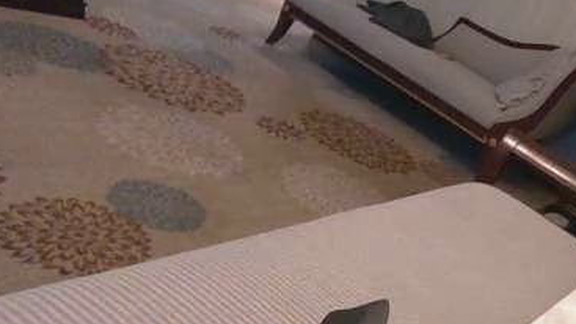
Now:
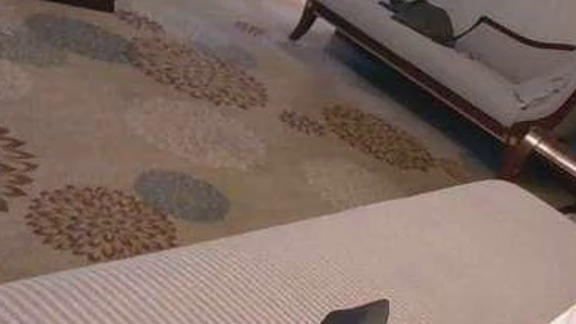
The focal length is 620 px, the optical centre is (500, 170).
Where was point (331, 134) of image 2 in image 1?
[310, 139]
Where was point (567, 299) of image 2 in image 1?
[546, 301]
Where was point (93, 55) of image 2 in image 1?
[63, 63]
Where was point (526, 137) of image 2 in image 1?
[505, 139]
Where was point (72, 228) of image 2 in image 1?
[43, 241]
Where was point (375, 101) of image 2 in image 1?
[354, 104]
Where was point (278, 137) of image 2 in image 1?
[255, 143]
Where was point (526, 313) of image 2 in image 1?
[504, 317]
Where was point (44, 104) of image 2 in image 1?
[12, 114]
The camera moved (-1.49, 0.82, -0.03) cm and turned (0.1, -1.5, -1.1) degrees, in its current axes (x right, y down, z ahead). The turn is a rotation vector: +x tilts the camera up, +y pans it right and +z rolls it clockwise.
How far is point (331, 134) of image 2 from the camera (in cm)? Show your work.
Match in image 1: (310, 139)
Lens distortion: small
With the camera's turn undone = (310, 139) rotated by (-0.1, 1.5, 1.1) degrees = (328, 137)
Parallax in x = 328 - 331 = -3 px, too small to triangulate
Depth ≈ 256.4 cm
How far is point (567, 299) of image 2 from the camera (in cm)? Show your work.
Match in image 1: (546, 301)
Lens distortion: small
With the camera's turn undone = (546, 301) rotated by (-0.1, 1.5, 1.1) degrees = (560, 303)
Parallax in x = 560 - 567 = -7 px, too small to triangulate
Depth ≈ 118.6 cm
